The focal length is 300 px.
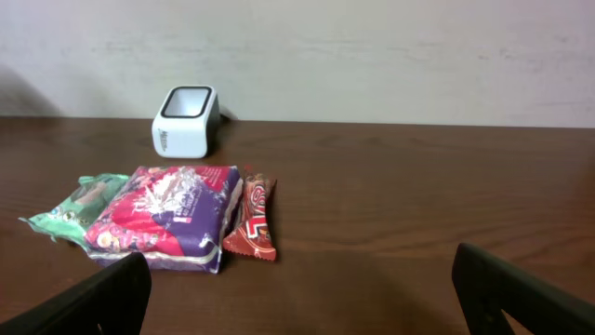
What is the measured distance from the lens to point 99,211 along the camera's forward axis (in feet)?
1.09

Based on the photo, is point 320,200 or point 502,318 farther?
point 320,200

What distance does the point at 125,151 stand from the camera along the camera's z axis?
51.4 cm

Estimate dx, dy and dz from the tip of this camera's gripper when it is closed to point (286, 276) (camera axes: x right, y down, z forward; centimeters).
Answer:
(-0.8, 7.2, 19.8)

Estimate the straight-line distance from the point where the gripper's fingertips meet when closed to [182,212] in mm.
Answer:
221

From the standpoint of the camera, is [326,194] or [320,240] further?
[326,194]

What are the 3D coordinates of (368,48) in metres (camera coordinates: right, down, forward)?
(0.128, -0.203, 0.519)

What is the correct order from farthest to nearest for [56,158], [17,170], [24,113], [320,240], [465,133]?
1. [24,113]
2. [465,133]
3. [56,158]
4. [17,170]
5. [320,240]

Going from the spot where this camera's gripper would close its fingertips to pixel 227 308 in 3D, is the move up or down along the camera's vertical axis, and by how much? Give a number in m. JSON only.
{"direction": "down", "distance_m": 0.090}

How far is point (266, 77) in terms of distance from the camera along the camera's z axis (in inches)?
22.15

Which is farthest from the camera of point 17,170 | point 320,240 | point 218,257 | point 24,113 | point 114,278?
point 24,113

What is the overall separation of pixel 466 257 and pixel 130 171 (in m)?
0.47

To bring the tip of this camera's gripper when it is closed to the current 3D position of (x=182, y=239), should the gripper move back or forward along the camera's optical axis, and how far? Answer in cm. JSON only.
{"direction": "forward", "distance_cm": 17.6}

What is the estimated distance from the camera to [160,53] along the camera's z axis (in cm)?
55.8

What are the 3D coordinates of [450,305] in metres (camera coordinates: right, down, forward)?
(0.137, 0.123, 0.264)

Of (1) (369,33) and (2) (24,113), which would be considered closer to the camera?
(1) (369,33)

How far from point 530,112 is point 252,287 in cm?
58.6

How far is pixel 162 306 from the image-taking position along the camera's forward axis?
0.875ft

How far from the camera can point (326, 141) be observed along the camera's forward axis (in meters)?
0.53

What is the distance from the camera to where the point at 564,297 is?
0.06m

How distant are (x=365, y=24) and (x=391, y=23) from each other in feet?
0.14

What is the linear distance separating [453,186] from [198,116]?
38.6cm

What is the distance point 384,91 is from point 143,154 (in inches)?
17.22

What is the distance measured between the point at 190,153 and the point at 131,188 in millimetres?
158

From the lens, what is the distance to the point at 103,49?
56.5 cm

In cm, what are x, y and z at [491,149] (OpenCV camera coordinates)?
(32.9, -2.8, 50.2)

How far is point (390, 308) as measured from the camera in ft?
0.86
